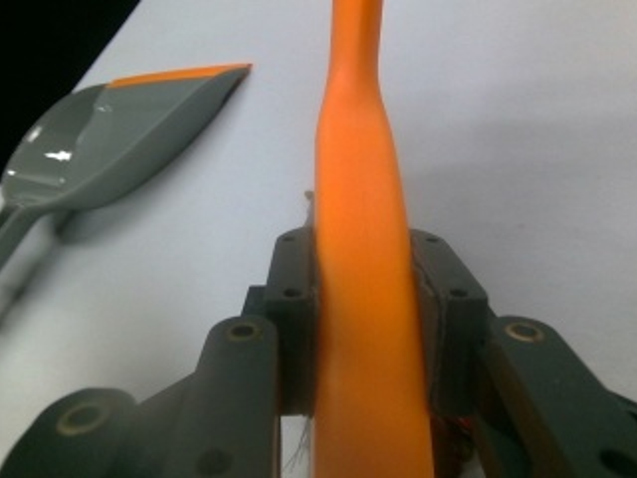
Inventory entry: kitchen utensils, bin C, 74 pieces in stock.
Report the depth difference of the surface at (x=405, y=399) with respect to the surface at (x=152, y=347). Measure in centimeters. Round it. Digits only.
-12

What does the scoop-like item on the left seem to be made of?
Smooth, shiny plastic.

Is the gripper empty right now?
No, it's holding something.

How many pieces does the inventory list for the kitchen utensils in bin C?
The inventory lists 74 pieces in bin C.

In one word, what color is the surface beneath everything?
White

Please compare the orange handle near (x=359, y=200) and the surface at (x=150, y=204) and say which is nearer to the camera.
orange handle near (x=359, y=200)

